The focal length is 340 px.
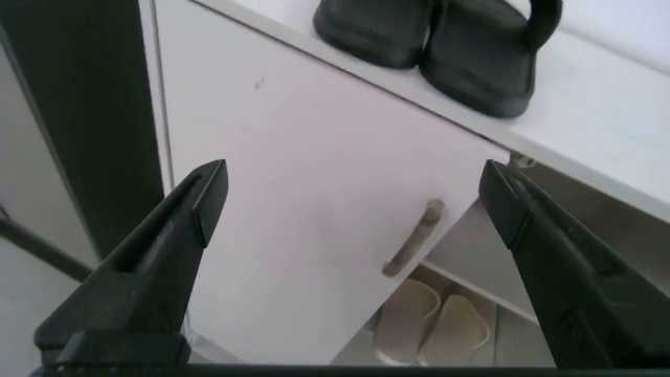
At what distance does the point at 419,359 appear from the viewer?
527 millimetres

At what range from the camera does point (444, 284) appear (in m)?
0.586

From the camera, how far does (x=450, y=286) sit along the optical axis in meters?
0.585

